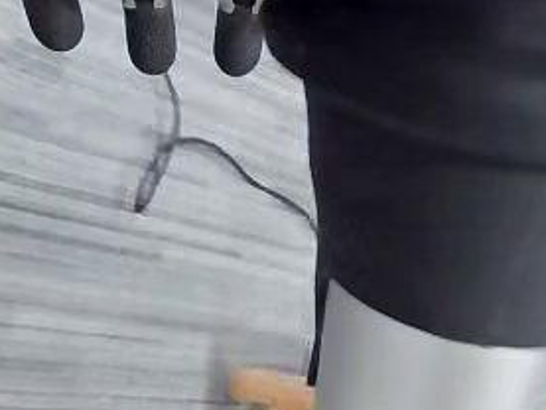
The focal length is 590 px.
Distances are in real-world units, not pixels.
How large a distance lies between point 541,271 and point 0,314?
24.12 inches

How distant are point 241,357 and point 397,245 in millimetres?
721

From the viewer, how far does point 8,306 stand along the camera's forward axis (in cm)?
59.5

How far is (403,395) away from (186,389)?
0.675 m

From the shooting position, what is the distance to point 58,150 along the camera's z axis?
627mm

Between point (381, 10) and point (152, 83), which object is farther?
point (152, 83)

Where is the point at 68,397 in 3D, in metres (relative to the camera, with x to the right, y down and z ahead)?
(-0.212, 0.196, 0.629)

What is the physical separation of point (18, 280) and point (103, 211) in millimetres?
110

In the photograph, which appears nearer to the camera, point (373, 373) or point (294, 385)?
point (373, 373)

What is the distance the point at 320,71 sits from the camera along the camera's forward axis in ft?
0.201

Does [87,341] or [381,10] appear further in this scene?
[87,341]

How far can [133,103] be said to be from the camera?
680 millimetres

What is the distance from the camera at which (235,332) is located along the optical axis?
29.81 inches

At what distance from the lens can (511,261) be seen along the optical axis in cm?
6.4

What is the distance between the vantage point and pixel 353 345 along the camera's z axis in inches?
2.91

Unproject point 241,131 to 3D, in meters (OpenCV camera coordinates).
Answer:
(-0.043, -0.097, 0.774)

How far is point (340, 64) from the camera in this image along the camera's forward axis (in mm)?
59

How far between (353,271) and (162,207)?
25.36 inches

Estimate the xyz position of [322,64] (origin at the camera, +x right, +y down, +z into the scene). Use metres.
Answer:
(0.005, -0.015, 0.061)

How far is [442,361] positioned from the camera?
70 millimetres

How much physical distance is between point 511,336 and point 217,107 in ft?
2.314
